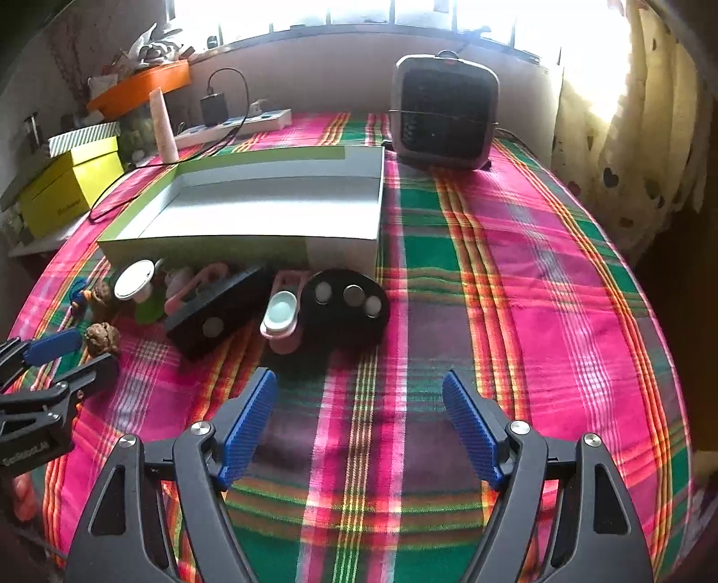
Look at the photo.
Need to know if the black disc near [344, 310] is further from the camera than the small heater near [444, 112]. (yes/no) No
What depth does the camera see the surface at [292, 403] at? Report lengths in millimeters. About 121 millimeters.
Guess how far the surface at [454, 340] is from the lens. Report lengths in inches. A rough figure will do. 6 inches from the camera.
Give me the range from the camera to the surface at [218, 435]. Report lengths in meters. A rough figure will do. I'd say 0.07 meters.
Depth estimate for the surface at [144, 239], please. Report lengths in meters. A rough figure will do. Looks like 0.15 meters.
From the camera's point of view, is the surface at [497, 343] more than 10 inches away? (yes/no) No
